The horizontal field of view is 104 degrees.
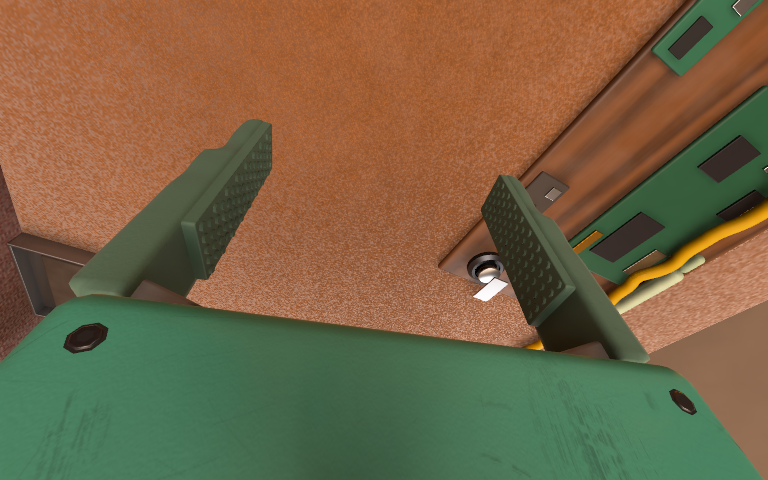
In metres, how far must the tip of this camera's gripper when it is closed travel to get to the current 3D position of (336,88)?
0.27

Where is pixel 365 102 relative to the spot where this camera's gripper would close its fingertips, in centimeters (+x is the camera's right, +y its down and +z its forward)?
(-2.4, -13.5, 22.5)

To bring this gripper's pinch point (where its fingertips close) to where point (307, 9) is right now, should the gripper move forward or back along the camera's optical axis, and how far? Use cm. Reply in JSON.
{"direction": "forward", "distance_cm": 16.6}

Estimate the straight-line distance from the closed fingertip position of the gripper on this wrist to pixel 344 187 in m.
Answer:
0.31

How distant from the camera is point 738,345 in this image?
167.9 cm

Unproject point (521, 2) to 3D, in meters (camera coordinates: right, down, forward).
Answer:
(0.139, -0.240, 0.305)

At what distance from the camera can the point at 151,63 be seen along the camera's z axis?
34.0 cm

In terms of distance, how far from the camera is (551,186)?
425 millimetres

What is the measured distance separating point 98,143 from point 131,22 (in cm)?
17.5

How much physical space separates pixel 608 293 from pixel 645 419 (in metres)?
0.68

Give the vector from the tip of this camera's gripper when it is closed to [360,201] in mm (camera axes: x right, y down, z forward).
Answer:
(-37, -27, 320)

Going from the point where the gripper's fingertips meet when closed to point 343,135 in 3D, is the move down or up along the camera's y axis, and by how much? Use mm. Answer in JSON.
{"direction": "up", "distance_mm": 104}

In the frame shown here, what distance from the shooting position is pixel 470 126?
0.39m

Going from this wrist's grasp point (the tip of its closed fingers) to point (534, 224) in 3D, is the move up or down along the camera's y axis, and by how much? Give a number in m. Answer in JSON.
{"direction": "down", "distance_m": 0.027}

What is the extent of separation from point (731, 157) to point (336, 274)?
1.953ft

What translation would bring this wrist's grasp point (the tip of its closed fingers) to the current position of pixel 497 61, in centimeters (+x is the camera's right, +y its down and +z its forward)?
(12.6, -16.8, 19.7)

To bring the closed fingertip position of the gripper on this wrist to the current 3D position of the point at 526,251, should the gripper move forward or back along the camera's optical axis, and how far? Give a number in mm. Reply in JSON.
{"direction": "back", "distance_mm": 29}

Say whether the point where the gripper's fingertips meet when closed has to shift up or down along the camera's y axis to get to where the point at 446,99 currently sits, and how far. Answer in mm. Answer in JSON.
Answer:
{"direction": "up", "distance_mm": 138}

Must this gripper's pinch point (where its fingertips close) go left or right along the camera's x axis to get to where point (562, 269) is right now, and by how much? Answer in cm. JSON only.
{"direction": "right", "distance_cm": 5.6}

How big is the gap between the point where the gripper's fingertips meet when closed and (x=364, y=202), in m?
0.32
